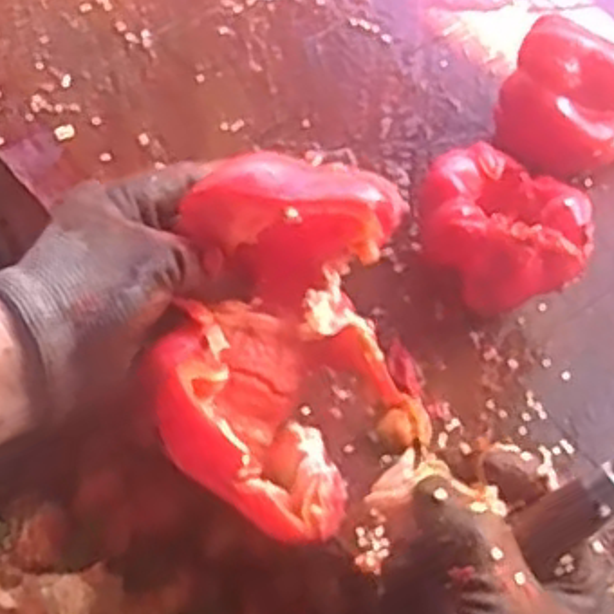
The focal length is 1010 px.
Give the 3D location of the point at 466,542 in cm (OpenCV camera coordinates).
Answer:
(5.9, 8.6, 37.1)

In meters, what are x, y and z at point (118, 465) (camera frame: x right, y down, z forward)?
(-0.132, 0.111, 0.710)

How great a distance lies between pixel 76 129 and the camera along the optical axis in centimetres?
63.7

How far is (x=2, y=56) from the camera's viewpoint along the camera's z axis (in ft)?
2.17

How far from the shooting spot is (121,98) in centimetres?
64.8

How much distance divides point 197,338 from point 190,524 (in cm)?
27.8

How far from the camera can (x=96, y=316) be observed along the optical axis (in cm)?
40.3

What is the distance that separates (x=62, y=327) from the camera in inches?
15.69

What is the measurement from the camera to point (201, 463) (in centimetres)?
40.6

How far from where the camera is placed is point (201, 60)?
2.164 feet

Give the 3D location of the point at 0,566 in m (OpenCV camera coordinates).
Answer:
(-0.201, 0.170, 0.665)

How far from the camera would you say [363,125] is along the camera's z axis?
0.64 meters

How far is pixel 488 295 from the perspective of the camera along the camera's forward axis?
534 mm
